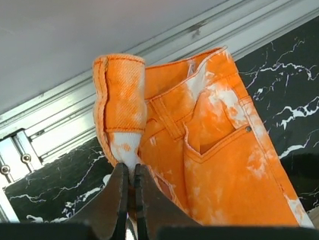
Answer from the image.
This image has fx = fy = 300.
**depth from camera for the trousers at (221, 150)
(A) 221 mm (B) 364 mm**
B

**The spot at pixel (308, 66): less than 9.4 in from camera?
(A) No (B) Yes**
A

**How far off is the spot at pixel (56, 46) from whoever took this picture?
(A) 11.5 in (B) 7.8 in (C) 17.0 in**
A

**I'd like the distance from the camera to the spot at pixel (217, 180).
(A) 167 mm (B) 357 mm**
B

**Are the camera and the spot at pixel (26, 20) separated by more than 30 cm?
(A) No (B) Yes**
A

